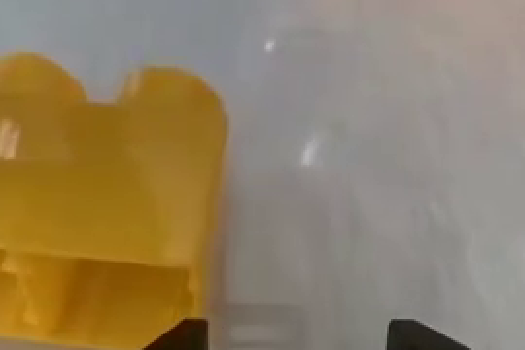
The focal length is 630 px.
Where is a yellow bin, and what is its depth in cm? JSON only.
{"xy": [20, 226], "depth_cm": 10.2}
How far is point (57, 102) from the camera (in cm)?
11.7
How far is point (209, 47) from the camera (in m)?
0.19
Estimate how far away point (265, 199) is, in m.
0.15
